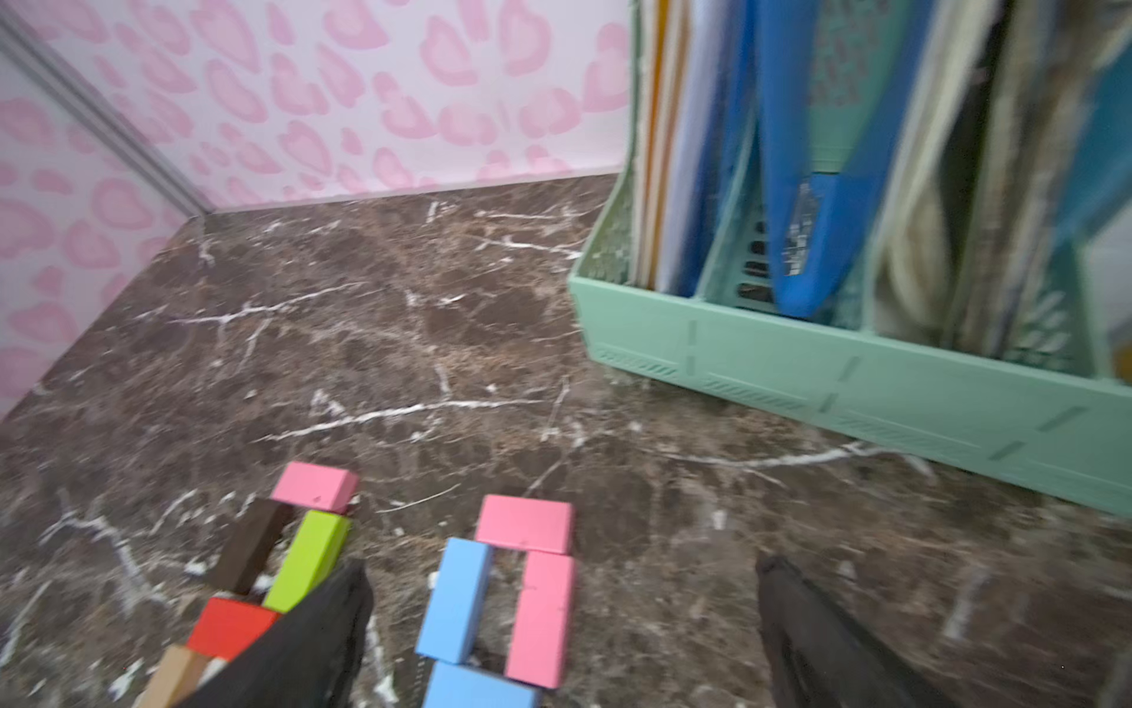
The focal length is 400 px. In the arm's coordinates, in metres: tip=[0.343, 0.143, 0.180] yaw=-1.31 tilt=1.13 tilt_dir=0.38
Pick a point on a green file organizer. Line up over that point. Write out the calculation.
Green file organizer: pixel (1027, 421)
Spot straight below the gripper: (632, 638)
Gap right in the image ≈ 0.195 m
Gap up in the image ≈ 0.072 m
Image right, in the arm's axes = (cos(yaw), sin(yaw)) = (cos(-1.31), sin(-1.31)) = (0.258, -0.966)
Image up, in the arm's axes = (-sin(yaw), cos(yaw)) = (0.966, 0.258)
Move = gap right × image right + gap up × image up = 0.195 × (0.258, -0.966) + 0.072 × (0.966, 0.258) = (0.120, -0.170) m
New position = tip + move = (0.343, 0.143) + (0.120, -0.170) = (0.463, -0.027) m
Length of the move = √(0.120² + (-0.170)²) = 0.208 m
Lined up to begin with (within 0.02 m)? 0.208 ≥ 0.02, so no
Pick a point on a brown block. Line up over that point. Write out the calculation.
Brown block: pixel (233, 573)
Spot straight below the gripper: (632, 638)
Gap right in the image ≈ -0.281 m
Gap up in the image ≈ 0.036 m
Image right, in the arm's axes = (cos(yaw), sin(yaw)) = (cos(-1.31), sin(-1.31)) = (0.258, -0.966)
Image up, in the arm's axes = (-sin(yaw), cos(yaw)) = (0.966, 0.258)
Move = gap right × image right + gap up × image up = -0.281 × (0.258, -0.966) + 0.036 × (0.966, 0.258) = (-0.038, 0.281) m
New position = tip + move = (0.343, 0.143) + (-0.038, 0.281) = (0.305, 0.424) m
Length of the move = √((-0.038)² + 0.281²) = 0.284 m
Lined up to begin with (within 0.02 m)? 0.284 ≥ 0.02, so no
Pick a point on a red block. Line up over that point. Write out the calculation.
Red block: pixel (233, 623)
Spot straight below the gripper: (632, 638)
Gap right in the image ≈ -0.264 m
Gap up in the image ≈ 0.007 m
Image right, in the arm's axes = (cos(yaw), sin(yaw)) = (cos(-1.31), sin(-1.31)) = (0.258, -0.966)
Image up, in the arm's axes = (-sin(yaw), cos(yaw)) = (0.966, 0.258)
Move = gap right × image right + gap up × image up = -0.264 × (0.258, -0.966) + 0.007 × (0.966, 0.258) = (-0.061, 0.257) m
New position = tip + move = (0.343, 0.143) + (-0.061, 0.257) = (0.282, 0.400) m
Length of the move = √((-0.061)² + 0.257²) = 0.264 m
Lined up to begin with (within 0.02 m)? 0.264 ≥ 0.02, so no
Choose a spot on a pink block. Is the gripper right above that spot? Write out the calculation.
Pink block: pixel (536, 657)
Spot straight below the gripper: (632, 638)
Gap right in the image ≈ -0.051 m
Gap up in the image ≈ -0.009 m
Image right, in the arm's axes = (cos(yaw), sin(yaw)) = (cos(-1.31), sin(-1.31)) = (0.258, -0.966)
Image up, in the arm's axes = (-sin(yaw), cos(yaw)) = (0.966, 0.258)
Move = gap right × image right + gap up × image up = -0.051 × (0.258, -0.966) + (-0.009) × (0.966, 0.258) = (-0.022, 0.047) m
New position = tip + move = (0.343, 0.143) + (-0.022, 0.047) = (0.321, 0.190) m
Length of the move = √((-0.022)² + 0.047²) = 0.052 m
Lined up (within 0.02 m)? 0.052 ≥ 0.02, so no
